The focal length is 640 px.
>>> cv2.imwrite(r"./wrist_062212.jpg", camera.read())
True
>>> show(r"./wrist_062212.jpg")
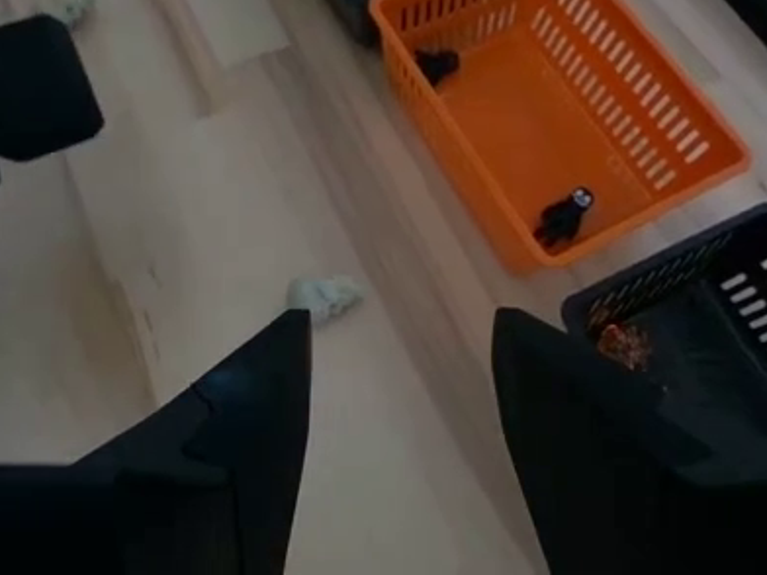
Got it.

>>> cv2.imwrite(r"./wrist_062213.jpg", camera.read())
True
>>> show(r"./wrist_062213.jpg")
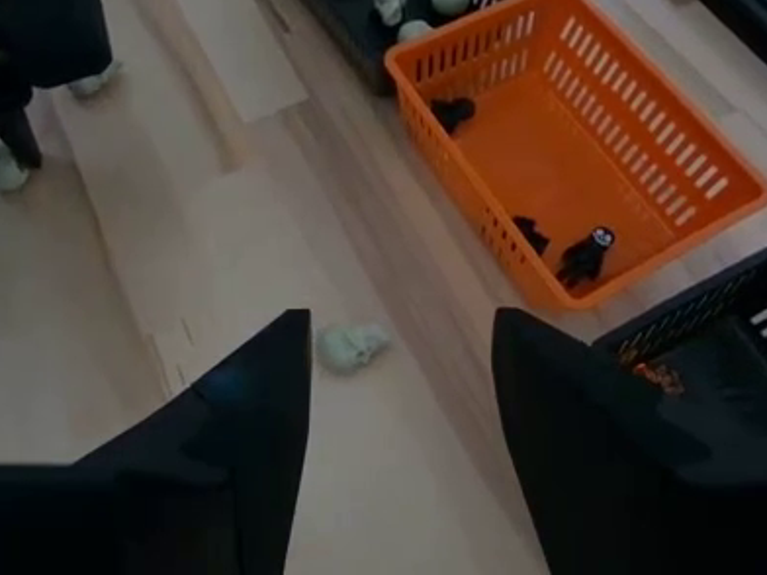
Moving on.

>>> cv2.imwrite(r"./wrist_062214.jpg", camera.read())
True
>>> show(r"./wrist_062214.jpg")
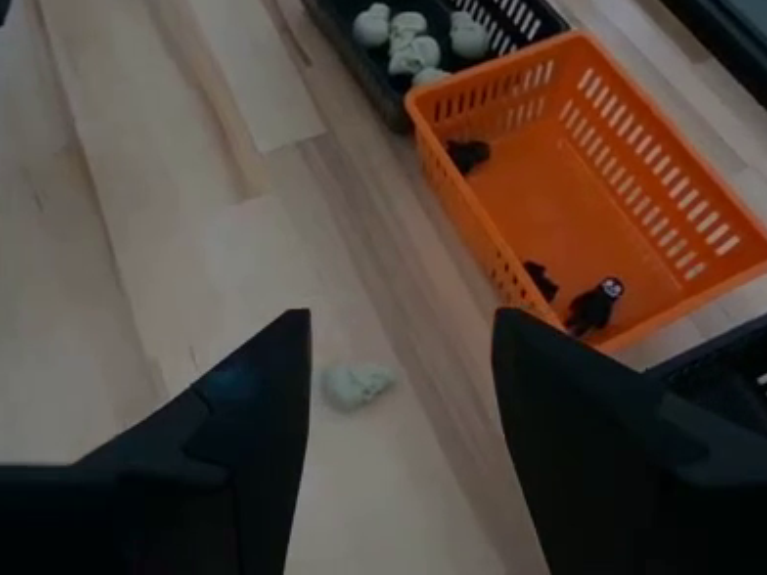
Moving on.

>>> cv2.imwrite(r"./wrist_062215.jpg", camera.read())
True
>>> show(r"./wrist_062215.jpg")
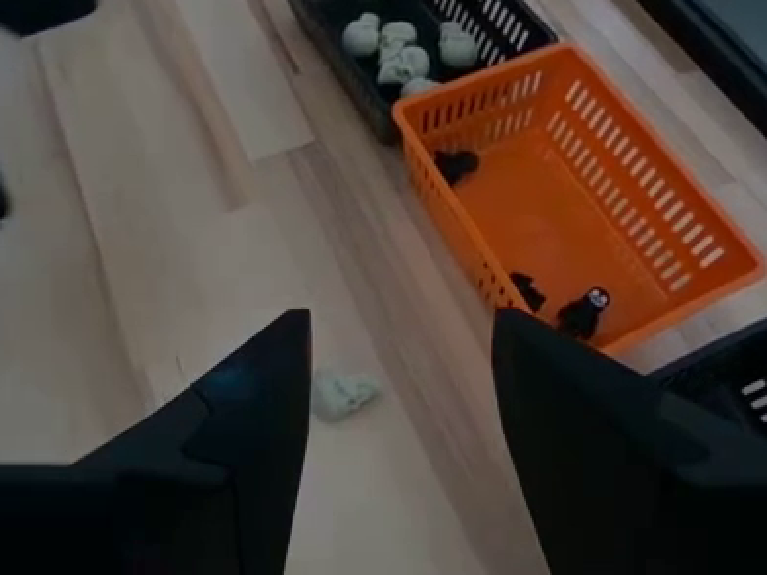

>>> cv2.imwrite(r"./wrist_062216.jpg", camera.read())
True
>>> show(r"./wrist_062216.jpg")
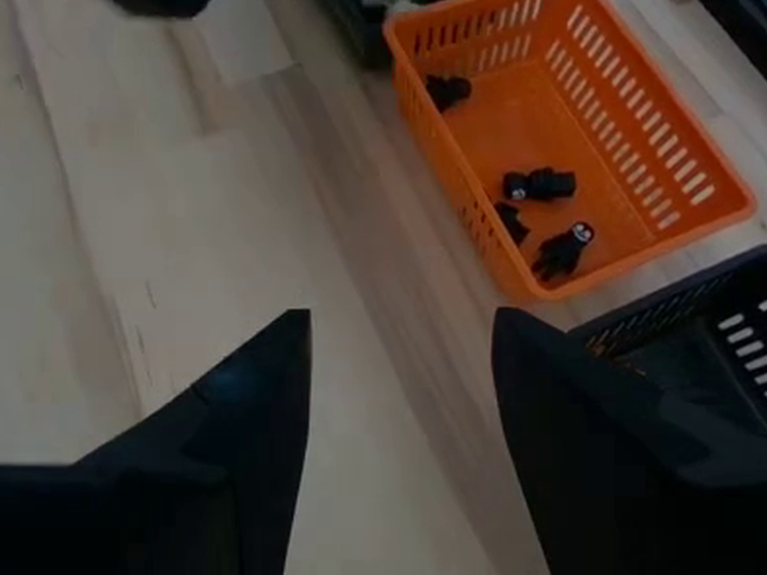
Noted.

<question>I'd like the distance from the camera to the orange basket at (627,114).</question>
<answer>12.5 inches</answer>
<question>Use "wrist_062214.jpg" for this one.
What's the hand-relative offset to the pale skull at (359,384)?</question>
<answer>0.0 inches left, 4.7 inches down, 6.3 inches forward</answer>
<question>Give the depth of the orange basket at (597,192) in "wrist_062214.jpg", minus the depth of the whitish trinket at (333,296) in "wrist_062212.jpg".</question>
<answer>2.3 inches</answer>
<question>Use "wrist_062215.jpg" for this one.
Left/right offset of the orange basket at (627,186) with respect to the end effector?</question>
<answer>5.6 inches right</answer>
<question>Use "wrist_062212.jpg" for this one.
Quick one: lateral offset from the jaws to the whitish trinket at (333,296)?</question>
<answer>0.5 inches left</answer>
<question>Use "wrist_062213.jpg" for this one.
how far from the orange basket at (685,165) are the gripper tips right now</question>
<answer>10.2 inches</answer>
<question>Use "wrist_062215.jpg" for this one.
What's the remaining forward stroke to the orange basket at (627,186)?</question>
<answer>8.9 inches</answer>
